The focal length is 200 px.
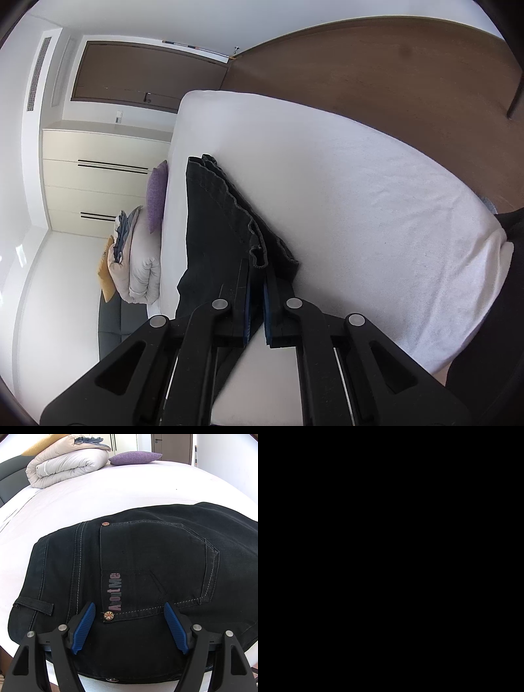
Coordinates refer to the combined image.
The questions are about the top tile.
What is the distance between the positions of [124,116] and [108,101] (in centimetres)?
42.0

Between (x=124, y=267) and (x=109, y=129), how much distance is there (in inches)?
86.42

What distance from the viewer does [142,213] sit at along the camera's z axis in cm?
174.2

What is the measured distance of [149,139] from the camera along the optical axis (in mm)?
2518

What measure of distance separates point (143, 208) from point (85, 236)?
1.862 meters

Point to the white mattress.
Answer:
(344, 196)

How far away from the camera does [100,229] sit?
99.62 inches

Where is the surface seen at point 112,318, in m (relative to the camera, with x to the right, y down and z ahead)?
(-1.768, 1.217, 1.743)

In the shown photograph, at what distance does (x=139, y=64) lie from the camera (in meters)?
2.104

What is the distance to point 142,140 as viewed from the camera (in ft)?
8.101

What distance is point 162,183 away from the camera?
1.402 m

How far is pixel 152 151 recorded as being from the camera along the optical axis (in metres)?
2.599

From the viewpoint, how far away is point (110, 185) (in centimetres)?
240.2

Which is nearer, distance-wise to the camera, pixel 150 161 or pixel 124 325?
pixel 124 325

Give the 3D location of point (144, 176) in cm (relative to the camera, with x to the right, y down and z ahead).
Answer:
(-171.3, -61.0, 264.6)

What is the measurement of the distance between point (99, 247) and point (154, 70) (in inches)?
117.07

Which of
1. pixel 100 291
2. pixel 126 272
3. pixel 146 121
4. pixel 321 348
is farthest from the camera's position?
pixel 146 121

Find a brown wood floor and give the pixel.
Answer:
(376, 75)

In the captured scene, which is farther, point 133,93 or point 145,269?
point 133,93
